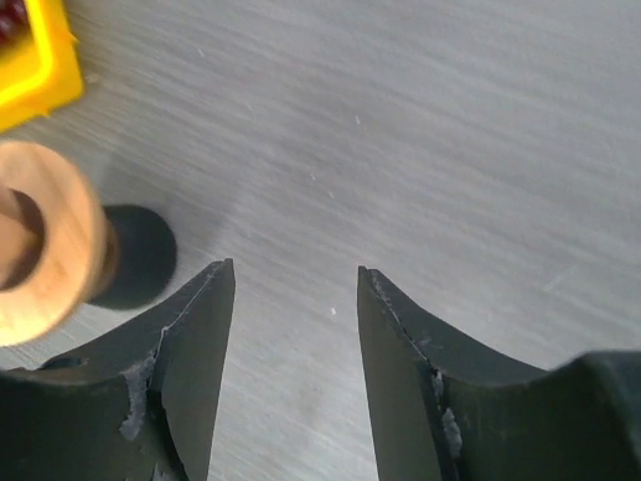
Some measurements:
Prompt: Estimate, in the real 3D scene, the distance from the dripper at (40,247) to the point at (383,208).
(a) 363 mm (b) 238 mm
Response: (b) 238 mm

Prompt: Which object lies further away from the lens, the point at (383,208) or the dripper at (40,247)?
(a) the point at (383,208) (b) the dripper at (40,247)
Response: (a) the point at (383,208)

Prompt: Does the gap between the lens and the point at (196,335) exceed 70 mm?
(a) Yes (b) No
Response: (a) Yes

Prompt: Please tell me the depth of the point at (326,113) as seen from the camera.
(a) 394 mm (b) 195 mm
Response: (a) 394 mm

Prompt: please estimate depth for the point at (135,158)
(a) 237 mm (b) 421 mm
Response: (b) 421 mm

Prompt: Camera-to-point at (381,388) range?
(a) 110 mm (b) 34 mm (c) 74 mm (d) 50 mm
Response: (a) 110 mm

